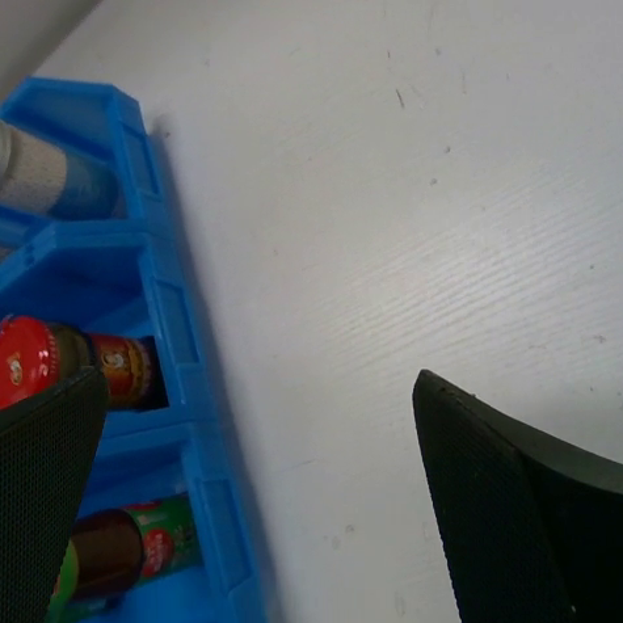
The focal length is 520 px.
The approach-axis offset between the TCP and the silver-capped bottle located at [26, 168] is 0.239 m.
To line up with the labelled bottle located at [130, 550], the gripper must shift left.
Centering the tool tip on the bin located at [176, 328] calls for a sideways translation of 0.073 m to the left.
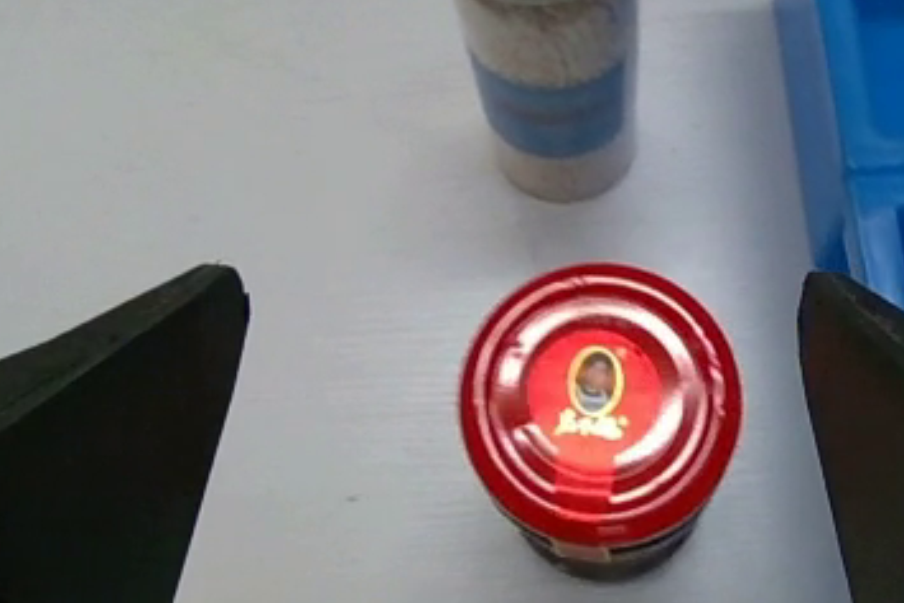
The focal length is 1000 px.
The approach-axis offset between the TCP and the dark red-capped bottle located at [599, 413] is 0.021 m.
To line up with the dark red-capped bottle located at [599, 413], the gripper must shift right.
